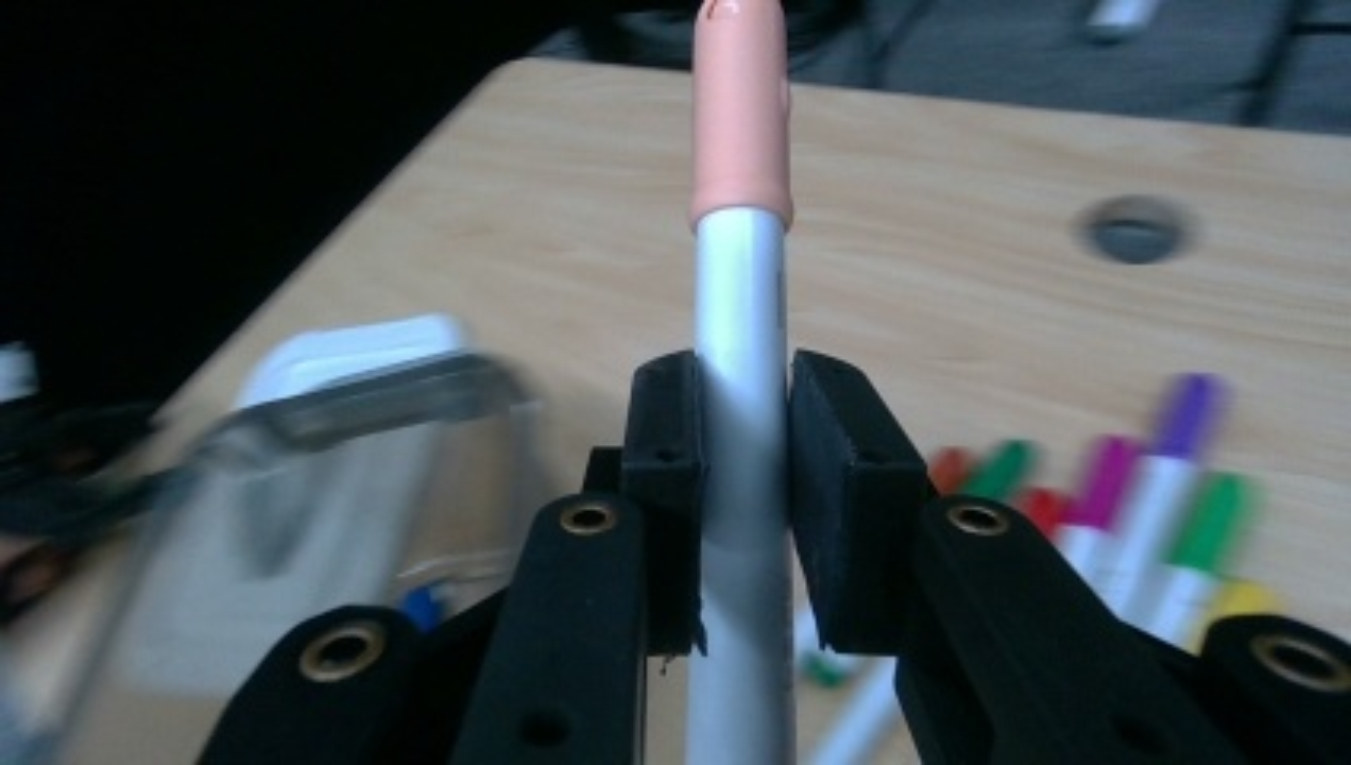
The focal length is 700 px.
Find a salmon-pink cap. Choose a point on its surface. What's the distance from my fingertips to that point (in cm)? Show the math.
Where the fingertips would meet: pixel (728, 422), depth: about 11.2 cm
Salmon-pink cap: pixel (740, 109), depth: about 11.6 cm
Ahead = object depth - fingertip depth = 11.6 - 11.2 = 0.4 cm
Right of the fingertips: about 0.2 cm
Down from the fingertips: about -5.2 cm
Straight-line distance = sqrt(ahead^2 + right^2 + down^2) = sqrt(0.4^2 + 0.2^2 + (-5.2)^2) = 5.2 cm
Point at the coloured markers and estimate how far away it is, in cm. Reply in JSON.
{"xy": [1148, 492], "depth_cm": 26.9}
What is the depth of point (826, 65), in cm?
150.8
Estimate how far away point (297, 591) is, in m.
0.38
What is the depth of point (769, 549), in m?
0.09
